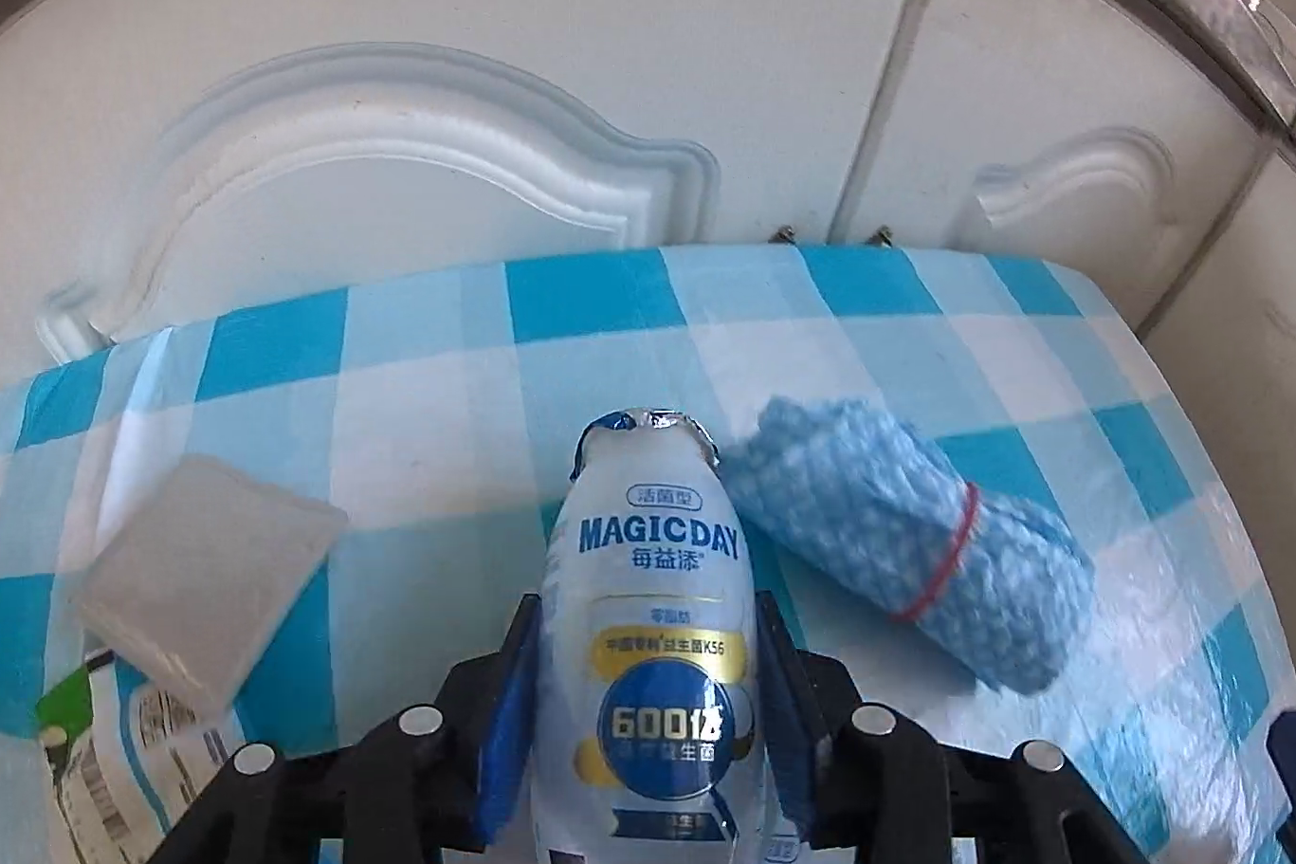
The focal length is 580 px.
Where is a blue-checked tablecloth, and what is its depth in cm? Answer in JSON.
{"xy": [895, 339], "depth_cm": 19.6}
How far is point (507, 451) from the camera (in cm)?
15.2
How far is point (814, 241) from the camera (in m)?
0.23
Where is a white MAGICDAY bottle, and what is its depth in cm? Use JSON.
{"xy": [648, 652], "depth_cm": 8.8}
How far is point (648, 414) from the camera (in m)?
0.12
